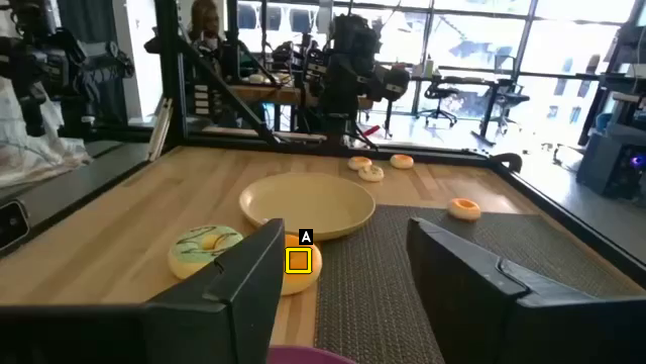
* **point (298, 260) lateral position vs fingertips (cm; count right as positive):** -4
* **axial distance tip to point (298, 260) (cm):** 20
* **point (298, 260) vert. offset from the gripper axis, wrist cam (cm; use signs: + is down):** 14
